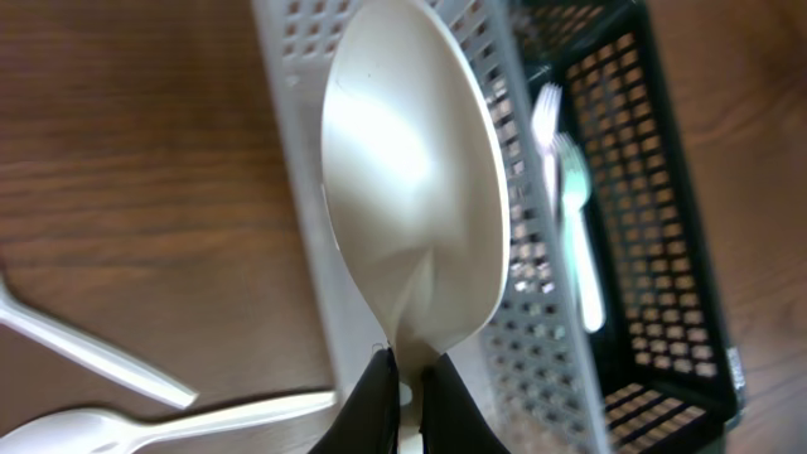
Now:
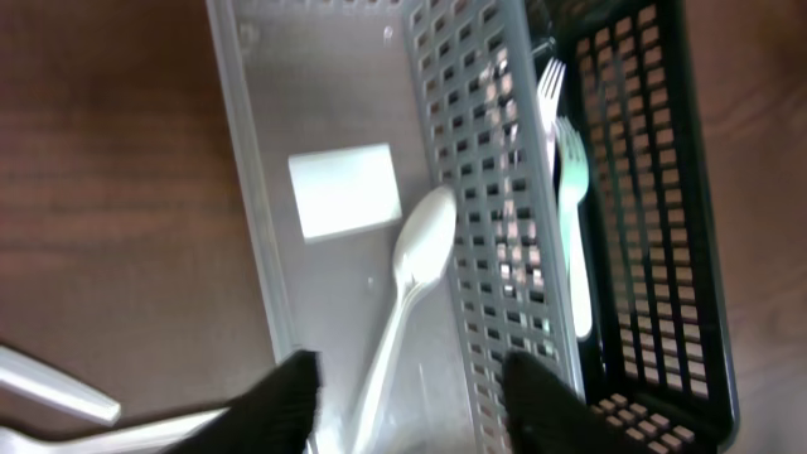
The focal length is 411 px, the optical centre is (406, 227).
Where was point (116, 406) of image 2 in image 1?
[194, 395]
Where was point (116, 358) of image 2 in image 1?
[190, 354]
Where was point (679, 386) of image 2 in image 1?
[685, 369]
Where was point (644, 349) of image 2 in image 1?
[653, 339]
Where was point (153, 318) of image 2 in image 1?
[219, 320]
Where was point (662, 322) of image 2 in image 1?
[666, 311]
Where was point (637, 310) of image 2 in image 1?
[642, 303]
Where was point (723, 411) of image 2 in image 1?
[726, 387]
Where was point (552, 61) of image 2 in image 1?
[547, 85]
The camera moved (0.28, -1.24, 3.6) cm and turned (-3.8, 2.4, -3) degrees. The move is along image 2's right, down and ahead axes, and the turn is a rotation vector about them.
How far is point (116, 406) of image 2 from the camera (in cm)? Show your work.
In image 1: (194, 395)
Lens distortion: small
With the camera's turn undone = (194, 395) rotated by (3.8, -2.4, 3) degrees = (169, 356)
Shift in x = 169 - 116 = 53 px
Pixels from centre = 169 - 406 = -237 px
Depth = (focal length * move right - pixels from centre * move ahead) / shift = (411 * 0.28 - (-237) * 3.6) / 53 = (115.08 - (-853.2)) / 53 = 968.28 / 53 = 18.3 cm
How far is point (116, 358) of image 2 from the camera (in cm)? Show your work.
In image 1: (190, 354)
Lens distortion: small
With the camera's turn undone = (190, 354) rotated by (3.8, -2.4, 3) degrees = (166, 315)
Shift in x = 166 - 116 = 50 px
Pixels from centre = 166 - 406 = -240 px
Depth = (focal length * move right - pixels from centre * move ahead) / shift = (411 * 0.28 - (-240) * 3.6) / 50 = (115.08 - (-864)) / 50 = 979.08 / 50 = 19.6 cm
